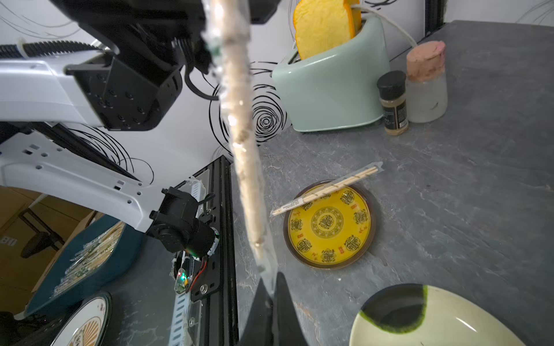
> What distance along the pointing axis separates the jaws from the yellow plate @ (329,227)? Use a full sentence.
For the fingertips to be even with the yellow plate, the arm must advance 18.7 cm.
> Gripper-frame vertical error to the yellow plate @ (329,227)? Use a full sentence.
The TCP, moving up or down in the end effector's frame to center on the yellow plate @ (329,227), needs to go 13.2 cm down.
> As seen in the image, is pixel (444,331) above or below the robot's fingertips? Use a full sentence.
Pixel (444,331) appears below the robot's fingertips in the image.
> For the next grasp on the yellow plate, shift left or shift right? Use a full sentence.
Measured against the claw, the yellow plate lies right.
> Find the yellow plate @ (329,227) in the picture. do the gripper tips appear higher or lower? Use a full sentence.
In the picture, the gripper tips appear lower than the yellow plate @ (329,227).
